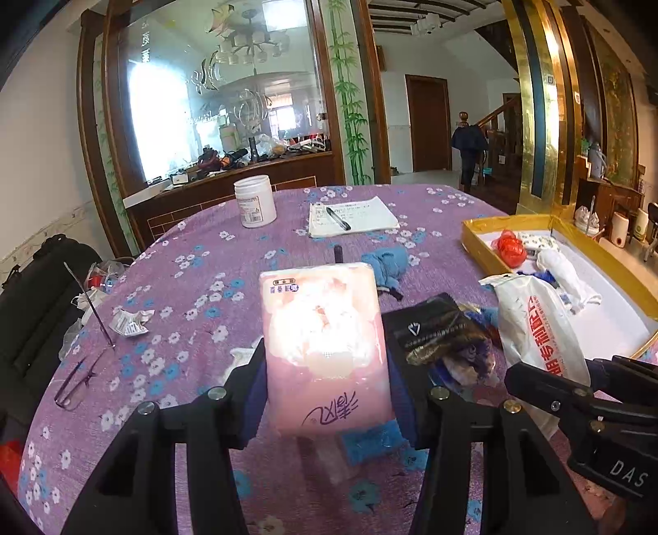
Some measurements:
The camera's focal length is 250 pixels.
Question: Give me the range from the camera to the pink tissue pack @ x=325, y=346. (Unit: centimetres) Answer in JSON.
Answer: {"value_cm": 10.3}

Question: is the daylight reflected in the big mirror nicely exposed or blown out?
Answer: blown out, very bright white

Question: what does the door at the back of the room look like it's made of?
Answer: brown wood

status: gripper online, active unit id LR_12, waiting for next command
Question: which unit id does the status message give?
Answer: LR_12

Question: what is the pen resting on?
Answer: the pen is lying on the white notepad.

